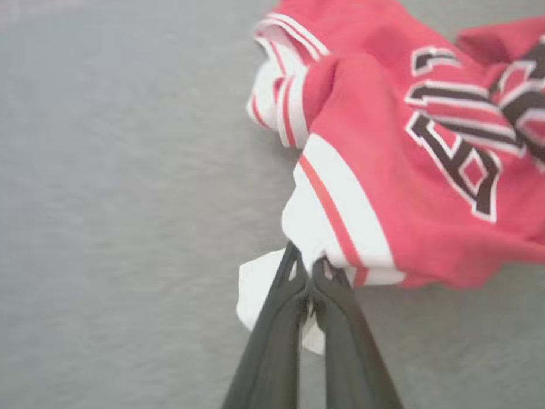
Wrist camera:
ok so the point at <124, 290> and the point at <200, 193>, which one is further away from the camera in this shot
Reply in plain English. The point at <200, 193>, I'd say.
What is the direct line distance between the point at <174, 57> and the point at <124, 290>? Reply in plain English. They're about 6.4 inches apart.
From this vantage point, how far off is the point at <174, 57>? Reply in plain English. I'd say 8.6 inches.
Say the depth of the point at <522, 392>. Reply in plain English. Roughly 6.2 inches from the viewpoint.
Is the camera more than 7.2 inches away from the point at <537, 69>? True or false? False.
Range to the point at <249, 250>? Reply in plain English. 6.4 inches from the camera.
